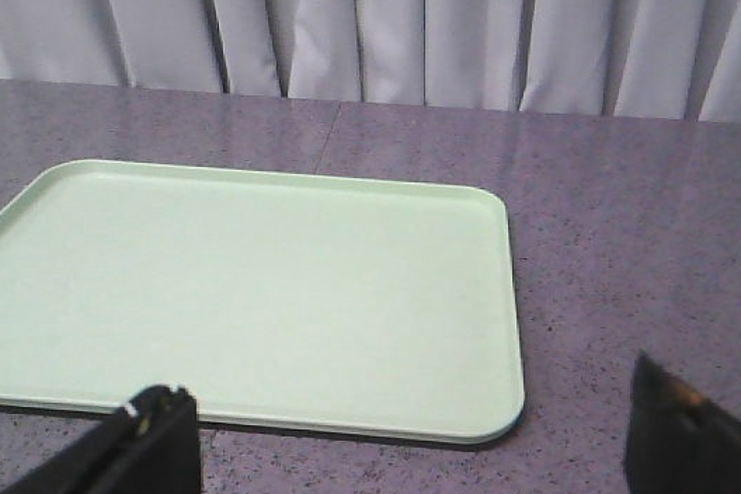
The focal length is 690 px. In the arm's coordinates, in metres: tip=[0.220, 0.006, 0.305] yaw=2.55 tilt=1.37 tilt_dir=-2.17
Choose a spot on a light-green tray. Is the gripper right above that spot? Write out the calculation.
Light-green tray: pixel (239, 292)
Going straight down, the gripper lands: below the picture
Gap right in the picture ~ -0.106 m
Gap up in the picture ~ 0.288 m
Picture right, in the arm's axes = (cos(yaw), sin(yaw)) = (cos(2.55), sin(2.55)) = (-0.830, 0.558)
Picture up, in the arm's axes = (-sin(yaw), cos(yaw)) = (-0.558, -0.830)
Move = gap right * picture right + gap up * picture up = -0.106 * (-0.830, 0.558) + 0.288 * (-0.558, -0.830) = (-0.073, -0.298) m
Goal = tip + move = (0.220, 0.006) + (-0.073, -0.298) = (0.147, -0.292) m
Distance to move = sqrt((-0.073)**2 + (-0.298)**2) = 0.307 m
Lined up (within 0.02 m)? 0.307 >= 0.02, so no
